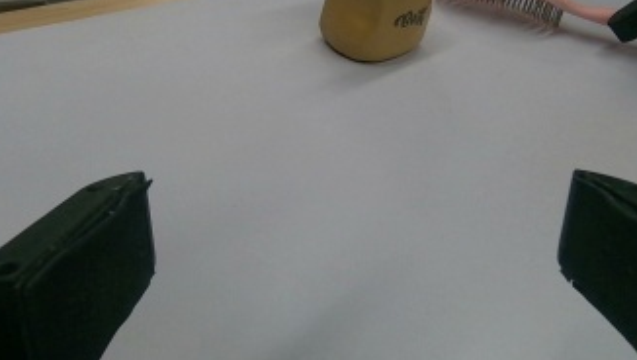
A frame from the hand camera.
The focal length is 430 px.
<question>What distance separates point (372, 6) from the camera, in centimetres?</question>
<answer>28.6</answer>
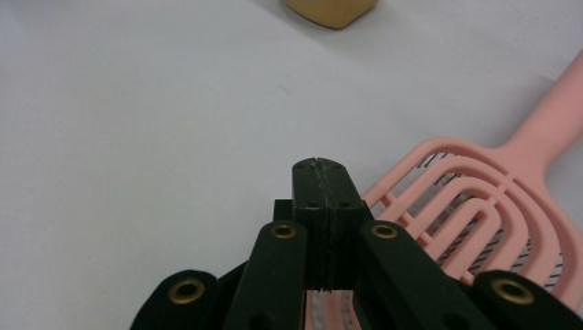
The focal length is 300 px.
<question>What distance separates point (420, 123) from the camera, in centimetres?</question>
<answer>17.4</answer>
